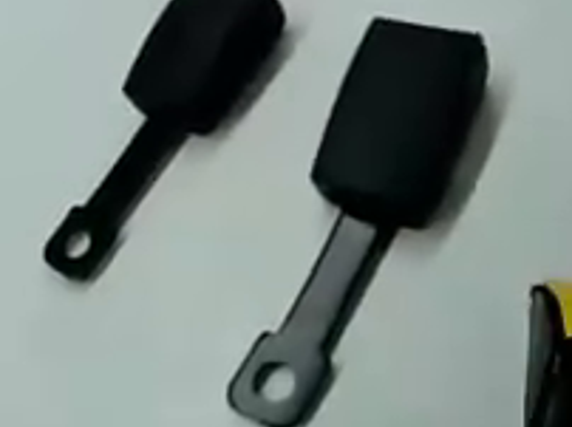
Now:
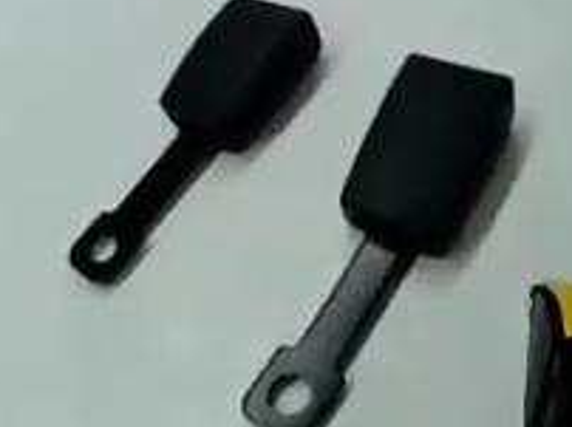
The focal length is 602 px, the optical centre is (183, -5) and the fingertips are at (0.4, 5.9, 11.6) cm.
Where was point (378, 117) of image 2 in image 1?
[345, 86]
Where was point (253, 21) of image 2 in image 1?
out of view
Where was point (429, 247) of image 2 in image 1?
[408, 219]
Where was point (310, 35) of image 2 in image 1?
[271, 8]
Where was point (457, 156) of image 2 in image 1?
[430, 122]
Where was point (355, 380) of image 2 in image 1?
[341, 363]
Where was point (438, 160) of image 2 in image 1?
[411, 127]
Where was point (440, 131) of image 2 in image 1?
[411, 97]
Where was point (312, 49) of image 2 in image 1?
[277, 23]
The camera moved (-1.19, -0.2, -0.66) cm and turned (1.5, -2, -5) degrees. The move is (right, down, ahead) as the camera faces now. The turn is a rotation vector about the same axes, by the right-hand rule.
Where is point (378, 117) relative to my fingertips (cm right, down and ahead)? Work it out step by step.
Same point in image 1: (345, 86)
Lens distortion: too large to triangulate
Depth ≈ 22.5 cm
Right of the camera ≈ 7.7 cm
Down from the camera ≈ 4.8 cm
Offset = (right, down, depth) - fingertips = (7.7, 4.8, 22.5) - (0.4, 5.9, 11.6) = (7.3, -1.1, 10.9) cm
Between the fingers? no
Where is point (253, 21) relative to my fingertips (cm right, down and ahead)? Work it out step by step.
Same point in image 1: out of view, so can't triangulate
Depth ≈ 29.1 cm
Right of the camera = (x - centre x) × depth / focal length = (253 - 183) × 29.1 / 602 = 3.4 cm
Down from the camera = (y - centre y) × depth / focal length = (21 - (-5)) × 29.1 / 602 = 1.3 cm
Offset = (right, down, depth) - fingertips = (3.4, 1.3, 29.1) - (0.4, 5.9, 11.6) = (3.0, -4.6, 17.5) cm
Between the fingers? no
